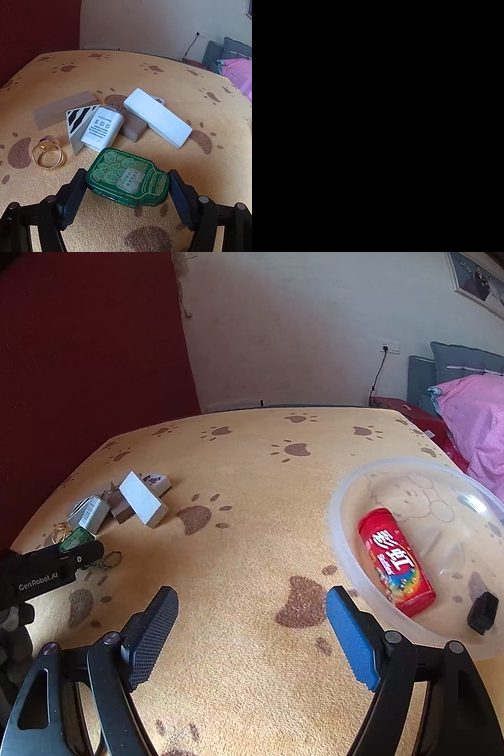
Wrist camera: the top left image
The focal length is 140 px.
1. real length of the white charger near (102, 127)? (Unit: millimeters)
Approx. 47 mm.
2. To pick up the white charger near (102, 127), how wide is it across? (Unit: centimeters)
Approx. 3.1 cm.
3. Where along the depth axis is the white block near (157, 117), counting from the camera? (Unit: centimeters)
Approx. 16.6 cm.
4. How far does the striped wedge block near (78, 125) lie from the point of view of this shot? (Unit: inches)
Approx. 5.2 in.
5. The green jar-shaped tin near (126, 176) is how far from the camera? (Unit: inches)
Approx. 4.1 in.
